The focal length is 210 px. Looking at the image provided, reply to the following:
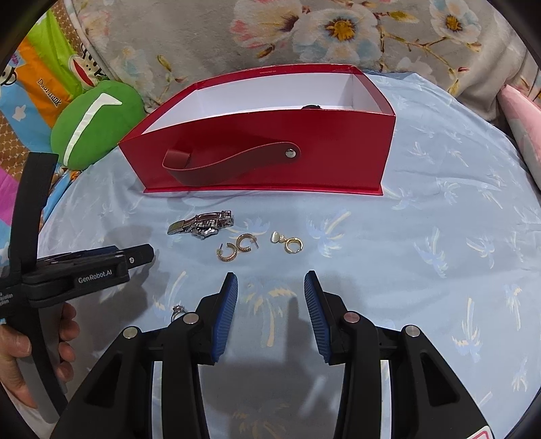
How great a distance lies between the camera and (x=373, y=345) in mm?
55

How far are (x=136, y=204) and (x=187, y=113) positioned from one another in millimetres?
214

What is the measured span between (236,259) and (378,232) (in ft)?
0.44

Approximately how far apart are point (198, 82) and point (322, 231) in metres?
0.40

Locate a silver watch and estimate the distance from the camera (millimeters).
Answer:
[202,225], 203 millimeters

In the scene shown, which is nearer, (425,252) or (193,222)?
(425,252)

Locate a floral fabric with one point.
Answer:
(304, 34)

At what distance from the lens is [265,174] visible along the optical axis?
0.723 ft

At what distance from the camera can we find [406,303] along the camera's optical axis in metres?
0.13

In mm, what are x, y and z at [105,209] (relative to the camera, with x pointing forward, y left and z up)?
(277, 287, 30)

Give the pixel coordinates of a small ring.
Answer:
(177, 311)

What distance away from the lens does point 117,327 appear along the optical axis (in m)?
0.15

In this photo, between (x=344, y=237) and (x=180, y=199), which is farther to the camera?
(x=180, y=199)

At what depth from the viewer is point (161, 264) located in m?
0.19

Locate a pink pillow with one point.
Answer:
(521, 115)

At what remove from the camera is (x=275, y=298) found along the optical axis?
0.16m

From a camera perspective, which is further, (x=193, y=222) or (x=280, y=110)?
(x=193, y=222)

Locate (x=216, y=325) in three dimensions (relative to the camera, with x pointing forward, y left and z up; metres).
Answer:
(0.072, 0.021, -0.038)

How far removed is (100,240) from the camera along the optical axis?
232mm

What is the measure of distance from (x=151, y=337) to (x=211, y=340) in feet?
0.09

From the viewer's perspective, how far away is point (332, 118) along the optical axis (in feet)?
0.50

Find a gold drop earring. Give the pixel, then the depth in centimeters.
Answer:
(287, 242), 18.5 centimeters
